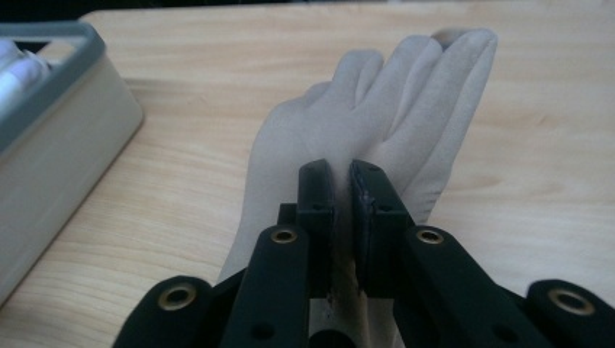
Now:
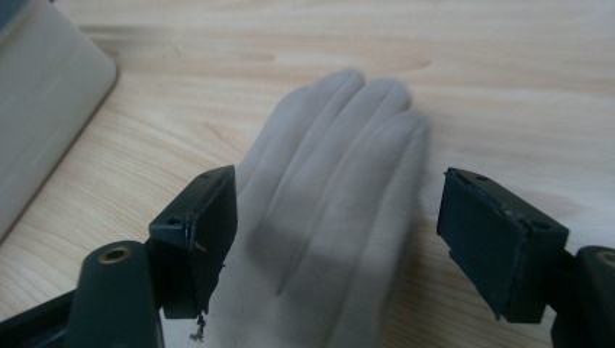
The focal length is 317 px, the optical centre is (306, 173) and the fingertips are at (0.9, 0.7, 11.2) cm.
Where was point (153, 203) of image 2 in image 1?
[212, 208]
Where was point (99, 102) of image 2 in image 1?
[129, 137]
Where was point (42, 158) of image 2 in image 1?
[84, 182]
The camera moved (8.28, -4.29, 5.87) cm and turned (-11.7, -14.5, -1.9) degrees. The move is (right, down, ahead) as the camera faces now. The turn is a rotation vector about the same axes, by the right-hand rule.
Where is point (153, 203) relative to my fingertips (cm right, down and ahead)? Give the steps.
Match in image 1: (212, 208)
Lens distortion: small
Without the rotation = (212, 208) rotated by (11.7, 14.5, 1.9) degrees = (295, 141)
Shift in x = 295 - 153 = 142 px
Pixels from centre = 295 - 306 = -11 px
Depth = (focal length * move right - pixels from centre * move ahead) / shift = (317 * 8.28 - (-11) * 5.87) / 142 = (2624.76 - (-64.57)) / 142 = 2689.33 / 142 = 18.9 cm
Right of the camera: about -9.3 cm
Down from the camera: about 1.8 cm
Offset = (right, down, depth) - fingertips = (-9.3, 1.8, 18.9) - (0.9, 0.7, 11.2) = (-10.2, 1.1, 7.7) cm
Between the fingers? no
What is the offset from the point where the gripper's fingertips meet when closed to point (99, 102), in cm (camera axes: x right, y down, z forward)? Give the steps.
Match in image 1: (129, 137)
Lens distortion: small
Without the rotation = (129, 137) rotated by (11.7, 14.5, 1.9) degrees = (220, 71)
Shift in x = 220 - 99 = 121 px
Pixels from centre = 220 - 306 = -86 px
Depth = (focal length * move right - pixels from centre * move ahead) / shift = (317 * 8.28 - (-86) * 5.87) / 121 = (2624.76 - (-504.82)) / 121 = 3129.58 / 121 = 25.9 cm
Right of the camera: about -17.2 cm
Down from the camera: about -5.9 cm
Offset = (right, down, depth) - fingertips = (-17.2, -5.9, 25.9) - (0.9, 0.7, 11.2) = (-18.1, -6.6, 14.7) cm
Between the fingers? no
